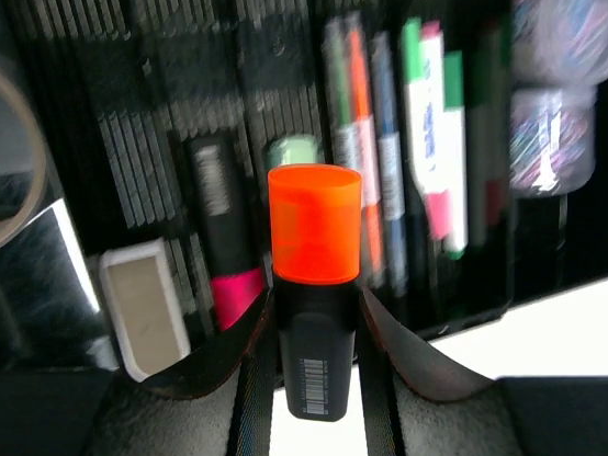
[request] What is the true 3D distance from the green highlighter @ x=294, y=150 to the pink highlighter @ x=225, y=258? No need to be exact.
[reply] around 0.07 m
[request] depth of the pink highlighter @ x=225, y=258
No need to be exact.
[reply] around 0.23 m
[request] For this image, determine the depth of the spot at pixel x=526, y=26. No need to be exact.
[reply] around 0.21 m
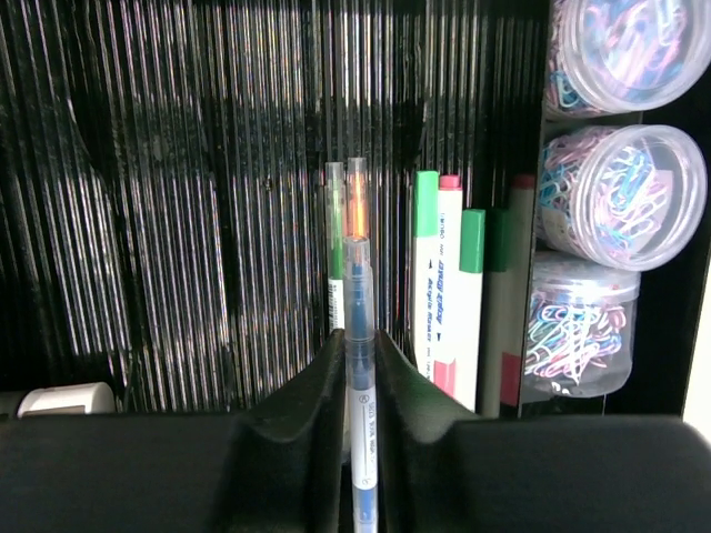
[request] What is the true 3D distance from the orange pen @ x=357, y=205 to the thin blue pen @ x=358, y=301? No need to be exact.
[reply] around 0.07 m
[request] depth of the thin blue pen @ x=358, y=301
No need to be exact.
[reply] around 0.13 m
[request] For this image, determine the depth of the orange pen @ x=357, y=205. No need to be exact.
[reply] around 0.20 m
